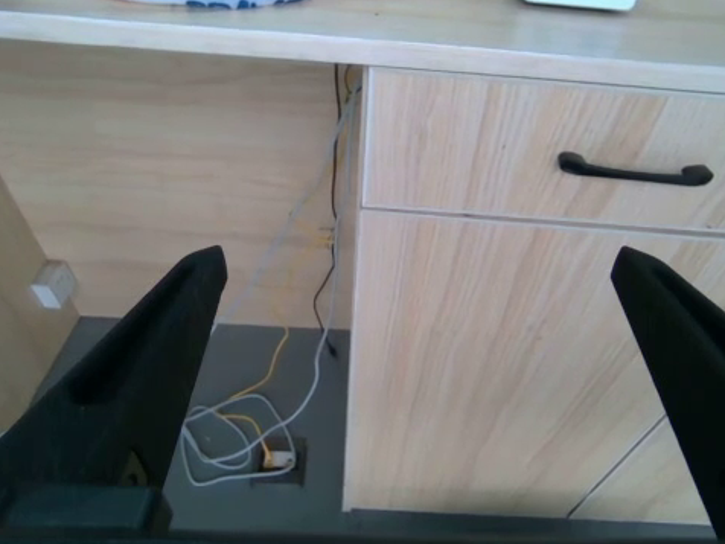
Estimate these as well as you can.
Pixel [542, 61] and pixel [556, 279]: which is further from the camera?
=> Pixel [556, 279]
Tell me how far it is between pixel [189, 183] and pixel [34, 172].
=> 12.1 in
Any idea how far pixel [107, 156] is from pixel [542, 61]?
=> 35.9 in
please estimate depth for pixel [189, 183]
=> 41.9 in
